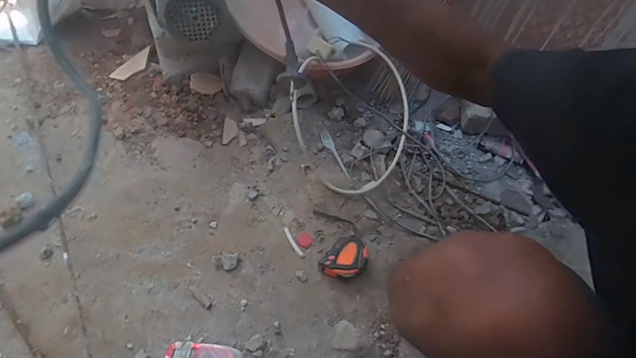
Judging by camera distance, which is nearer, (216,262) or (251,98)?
(216,262)

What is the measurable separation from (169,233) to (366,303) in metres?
0.409

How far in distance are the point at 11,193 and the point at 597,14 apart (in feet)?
4.063

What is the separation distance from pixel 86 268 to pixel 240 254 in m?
0.275

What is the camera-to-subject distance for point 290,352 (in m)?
0.635

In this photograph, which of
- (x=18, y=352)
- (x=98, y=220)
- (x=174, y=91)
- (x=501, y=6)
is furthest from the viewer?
(x=174, y=91)

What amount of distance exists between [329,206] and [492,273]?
1.876 ft

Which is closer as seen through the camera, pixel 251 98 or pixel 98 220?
pixel 98 220

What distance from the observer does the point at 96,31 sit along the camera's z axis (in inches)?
43.07

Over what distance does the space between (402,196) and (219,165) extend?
1.377ft

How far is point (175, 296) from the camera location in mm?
682

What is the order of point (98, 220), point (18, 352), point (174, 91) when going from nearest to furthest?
point (18, 352), point (98, 220), point (174, 91)

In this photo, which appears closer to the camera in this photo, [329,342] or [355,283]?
[329,342]

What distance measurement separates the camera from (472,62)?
40.4 cm

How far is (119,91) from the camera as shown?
0.946 m

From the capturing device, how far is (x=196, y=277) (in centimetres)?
69.9

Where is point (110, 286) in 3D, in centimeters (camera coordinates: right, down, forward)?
(-37.6, 19.4, 67.6)

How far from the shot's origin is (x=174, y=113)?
89.6cm

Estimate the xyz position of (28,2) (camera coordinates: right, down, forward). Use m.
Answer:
(-0.932, -0.567, 1.182)

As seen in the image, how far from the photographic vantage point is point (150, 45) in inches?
40.17

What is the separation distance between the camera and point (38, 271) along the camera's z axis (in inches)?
26.69

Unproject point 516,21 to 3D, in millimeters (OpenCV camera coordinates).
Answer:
(441, -350, 819)

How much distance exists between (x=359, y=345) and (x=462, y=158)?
0.503 meters
